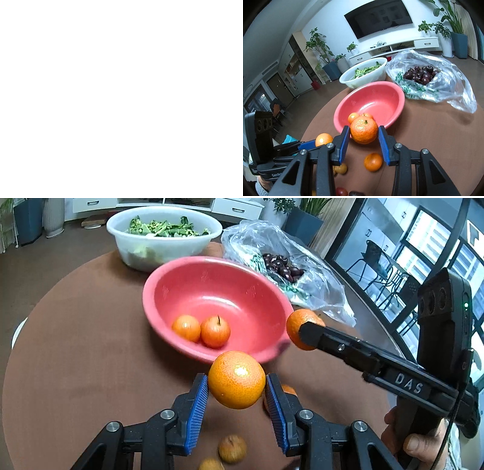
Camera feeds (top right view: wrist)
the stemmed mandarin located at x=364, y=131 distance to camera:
10.4cm
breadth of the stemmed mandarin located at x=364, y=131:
3.6cm
